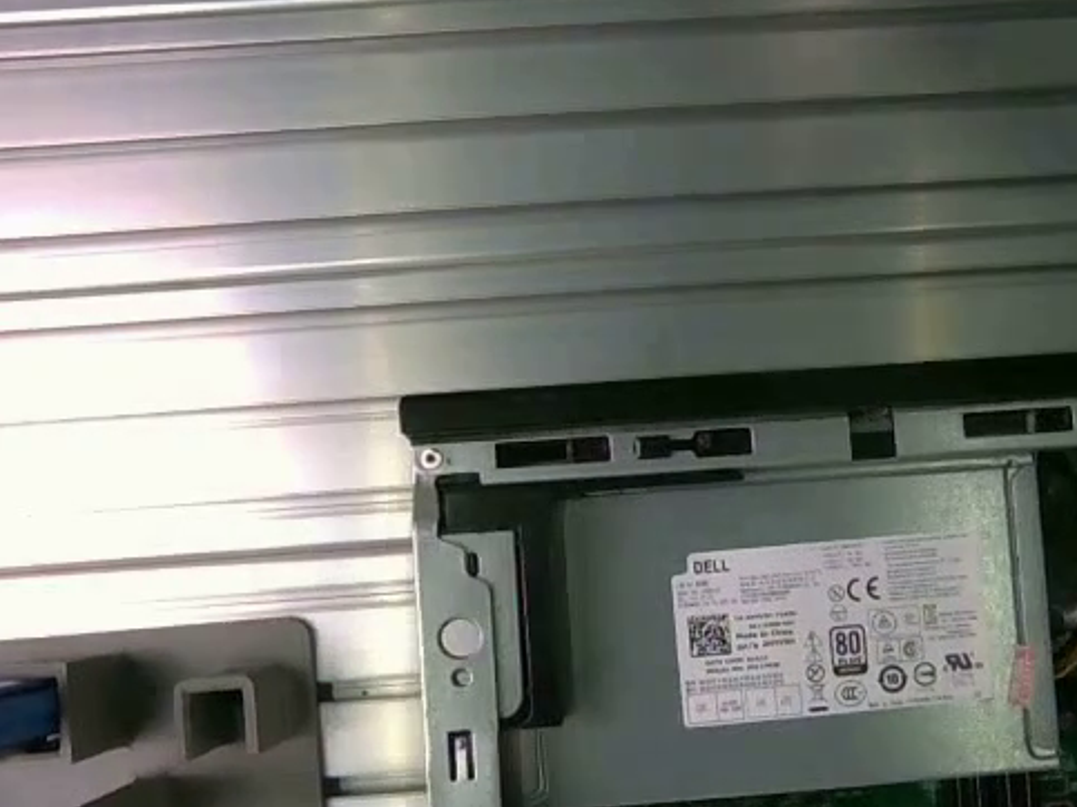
### distance camera the white label at 837,627
8.6 in

### What width must the gripper clear to close on the white label at 837,627?
1.6 in

### how long the white label at 837,627 in real life
3.0 in

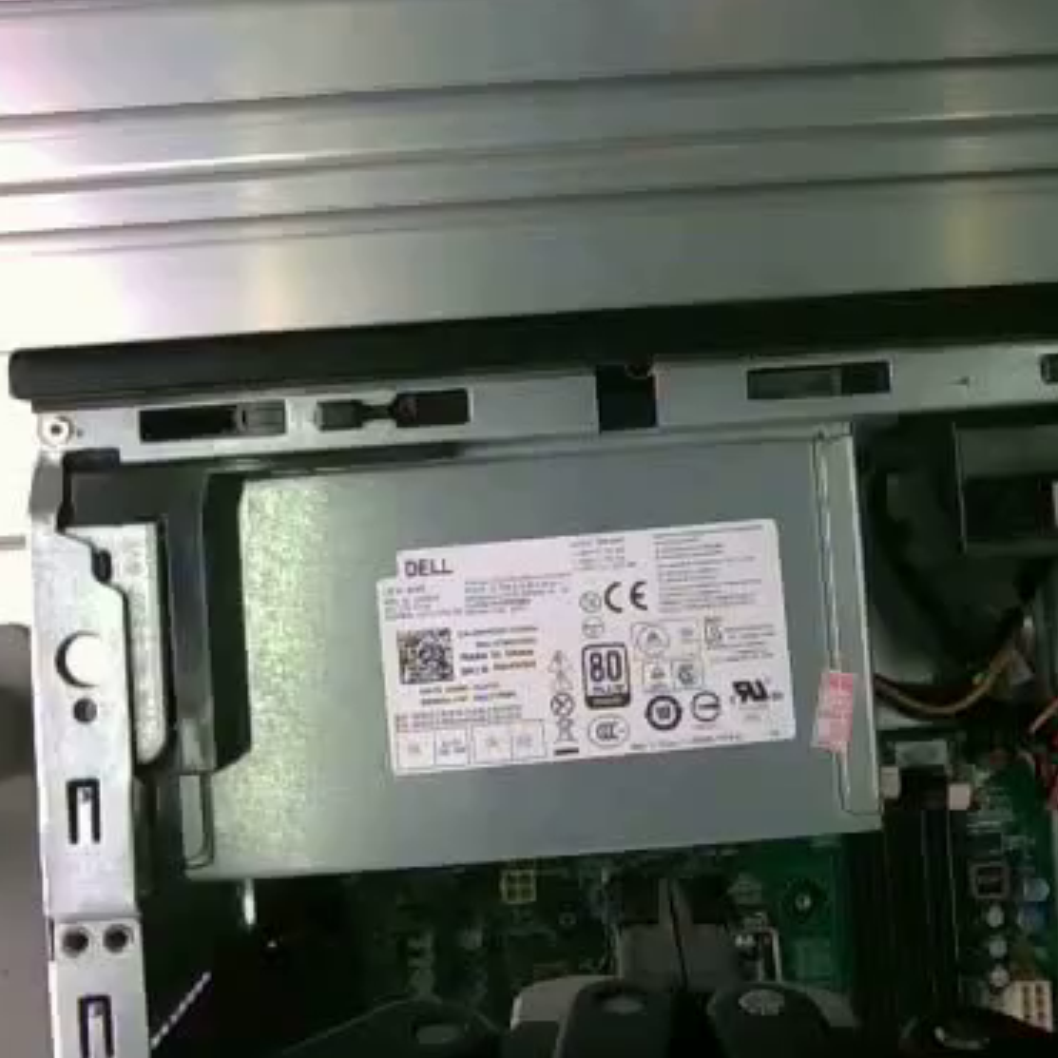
### distance camera the white label at 600,645
8.5 in

### What width must the gripper clear to close on the grey metal box?
3.0 in

### how long the grey metal box in real life
4.7 in

